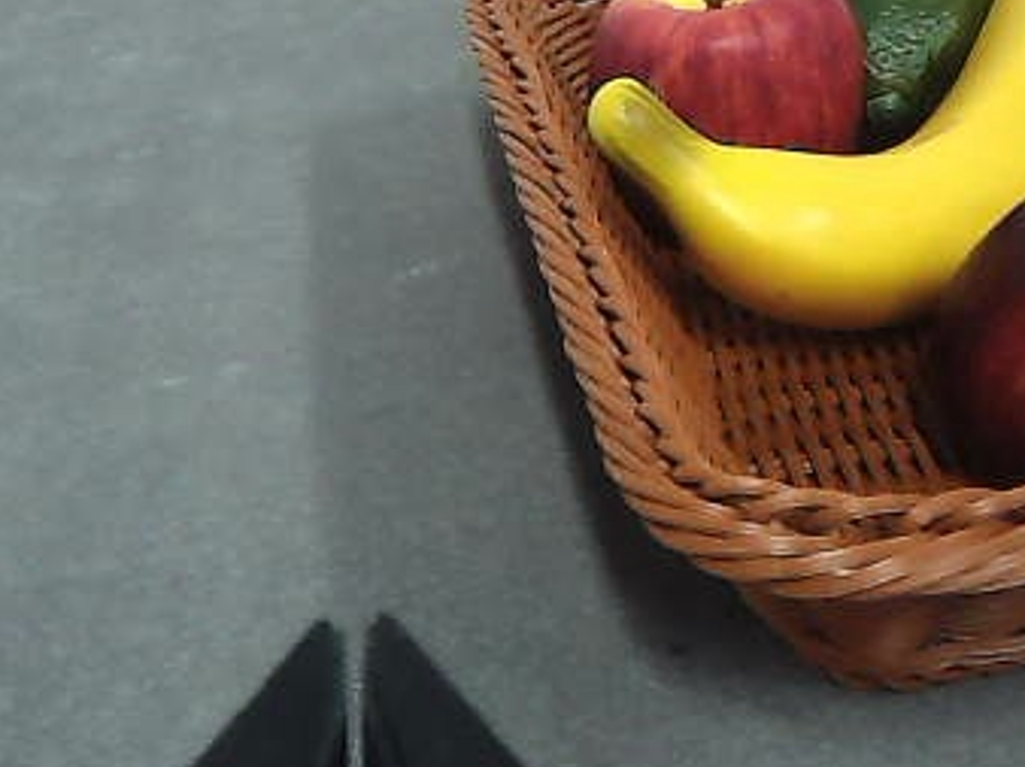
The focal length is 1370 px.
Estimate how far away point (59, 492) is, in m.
0.341
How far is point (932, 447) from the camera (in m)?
0.292
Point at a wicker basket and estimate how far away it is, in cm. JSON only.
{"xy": [768, 450], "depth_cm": 29.9}
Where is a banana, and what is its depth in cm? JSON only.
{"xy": [808, 237], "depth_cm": 29.8}
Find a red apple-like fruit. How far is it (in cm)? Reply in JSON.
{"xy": [741, 31], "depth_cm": 33.1}
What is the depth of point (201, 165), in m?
0.484
